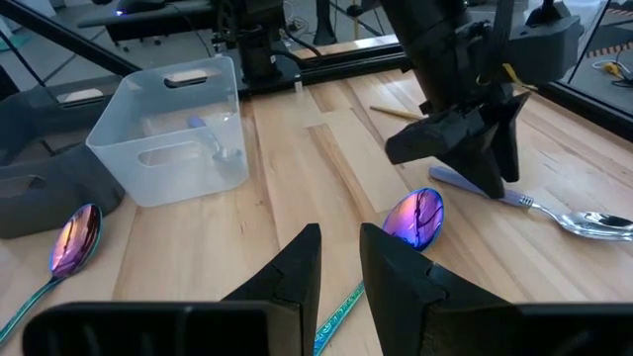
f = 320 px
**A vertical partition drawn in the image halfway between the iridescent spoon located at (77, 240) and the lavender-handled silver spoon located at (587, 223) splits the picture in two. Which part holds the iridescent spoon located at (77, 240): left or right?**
left

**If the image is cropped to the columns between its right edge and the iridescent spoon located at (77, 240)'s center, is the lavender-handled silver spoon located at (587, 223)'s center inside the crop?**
yes

